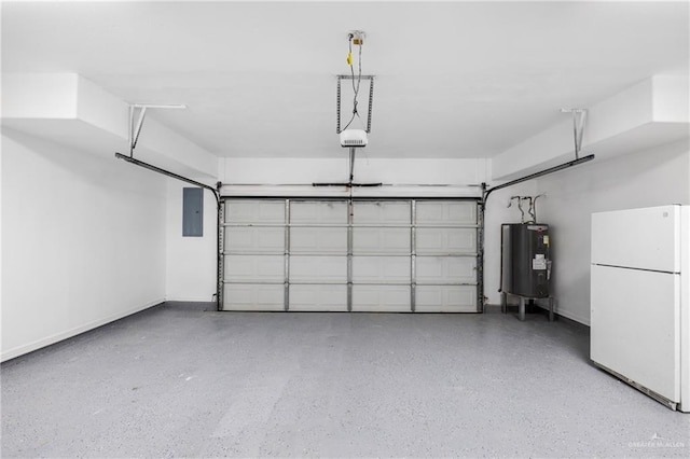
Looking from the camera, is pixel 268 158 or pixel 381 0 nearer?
pixel 381 0

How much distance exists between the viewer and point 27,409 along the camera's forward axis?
88.3 inches

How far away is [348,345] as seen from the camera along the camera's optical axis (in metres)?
3.62

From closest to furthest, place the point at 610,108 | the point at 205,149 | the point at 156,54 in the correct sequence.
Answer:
1. the point at 156,54
2. the point at 610,108
3. the point at 205,149

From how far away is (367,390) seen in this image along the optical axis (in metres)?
2.55

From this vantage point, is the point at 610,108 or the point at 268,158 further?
the point at 268,158

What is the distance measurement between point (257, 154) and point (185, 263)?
7.47 feet

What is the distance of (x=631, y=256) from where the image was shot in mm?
2619

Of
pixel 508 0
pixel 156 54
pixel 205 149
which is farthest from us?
pixel 205 149

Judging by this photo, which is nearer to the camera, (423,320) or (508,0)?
(508,0)

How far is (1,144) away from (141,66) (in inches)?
69.3

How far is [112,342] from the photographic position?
3.62m

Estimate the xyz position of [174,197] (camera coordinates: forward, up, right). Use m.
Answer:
(5.44, 0.56, -3.01)

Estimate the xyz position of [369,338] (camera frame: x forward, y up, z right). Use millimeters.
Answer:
(3850, -1362, 302)

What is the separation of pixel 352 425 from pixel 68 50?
324 cm

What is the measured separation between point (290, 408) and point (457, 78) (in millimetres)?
2848

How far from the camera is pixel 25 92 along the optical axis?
8.27 feet

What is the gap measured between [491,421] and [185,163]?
437 centimetres

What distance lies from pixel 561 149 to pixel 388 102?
2073mm

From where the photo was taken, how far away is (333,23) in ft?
5.94

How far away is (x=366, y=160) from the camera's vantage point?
206 inches

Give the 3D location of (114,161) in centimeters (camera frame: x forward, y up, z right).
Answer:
(417, 92, -310)

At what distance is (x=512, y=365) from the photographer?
10.0ft
